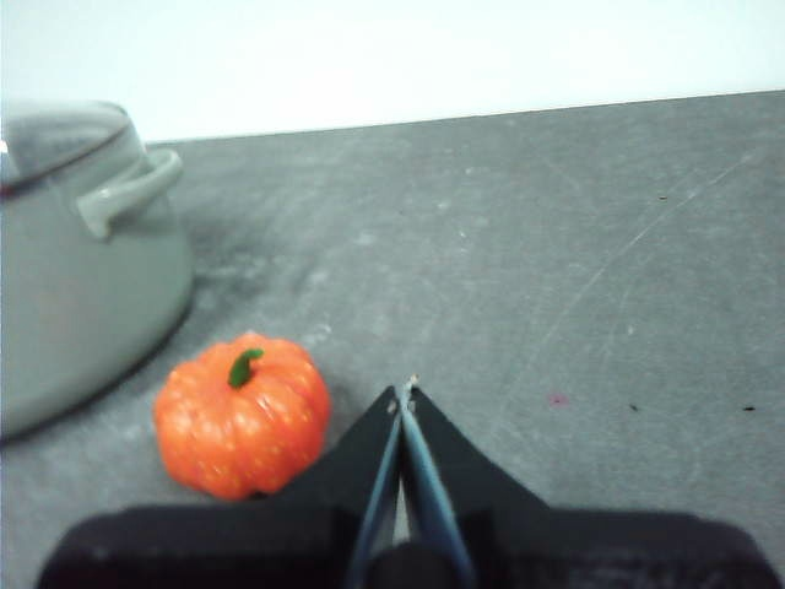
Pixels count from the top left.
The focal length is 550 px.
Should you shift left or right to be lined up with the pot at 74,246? The pot at 74,246? left.
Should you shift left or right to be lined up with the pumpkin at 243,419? The pumpkin at 243,419? left.
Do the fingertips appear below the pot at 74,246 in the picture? Yes.
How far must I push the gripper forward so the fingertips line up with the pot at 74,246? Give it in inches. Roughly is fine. Approximately 7 in.
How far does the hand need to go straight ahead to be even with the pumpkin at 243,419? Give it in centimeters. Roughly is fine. Something like 9 cm.
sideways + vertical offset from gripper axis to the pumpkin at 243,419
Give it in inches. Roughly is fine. Go 3 in left and 3 in down.
